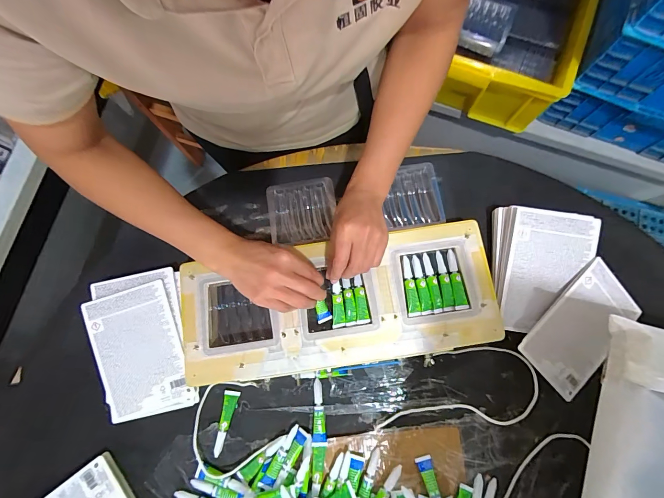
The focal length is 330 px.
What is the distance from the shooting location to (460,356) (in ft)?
1.52

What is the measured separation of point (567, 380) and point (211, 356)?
483 millimetres

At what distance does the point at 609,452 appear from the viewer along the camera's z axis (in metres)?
0.31

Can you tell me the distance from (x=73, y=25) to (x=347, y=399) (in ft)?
1.54

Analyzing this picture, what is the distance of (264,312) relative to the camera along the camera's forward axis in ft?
1.50

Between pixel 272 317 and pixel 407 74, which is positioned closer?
pixel 407 74

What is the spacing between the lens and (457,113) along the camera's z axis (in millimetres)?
745

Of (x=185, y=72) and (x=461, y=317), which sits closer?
(x=185, y=72)

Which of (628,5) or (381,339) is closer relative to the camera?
(381,339)

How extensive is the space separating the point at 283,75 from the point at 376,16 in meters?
0.09

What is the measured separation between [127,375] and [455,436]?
1.500 ft

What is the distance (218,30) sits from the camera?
250 millimetres

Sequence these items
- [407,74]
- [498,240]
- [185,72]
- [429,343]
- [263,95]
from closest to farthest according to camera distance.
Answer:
[185,72] → [263,95] → [407,74] → [429,343] → [498,240]

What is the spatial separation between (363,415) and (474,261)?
264 millimetres

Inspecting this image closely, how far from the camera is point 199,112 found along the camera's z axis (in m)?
0.43

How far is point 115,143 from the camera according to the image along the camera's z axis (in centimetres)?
37.2

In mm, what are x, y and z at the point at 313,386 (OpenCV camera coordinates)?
(-26, 193, 456)

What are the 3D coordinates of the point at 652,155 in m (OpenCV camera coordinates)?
(0.688, -0.200, 0.699)

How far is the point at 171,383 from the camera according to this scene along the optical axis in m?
0.45

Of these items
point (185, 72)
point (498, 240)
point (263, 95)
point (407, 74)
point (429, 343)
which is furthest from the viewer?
point (498, 240)

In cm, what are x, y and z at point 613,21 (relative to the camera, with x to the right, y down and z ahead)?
(47.0, -37.9, 54.3)

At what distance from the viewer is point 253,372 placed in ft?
1.41

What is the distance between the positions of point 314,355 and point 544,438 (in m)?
0.33
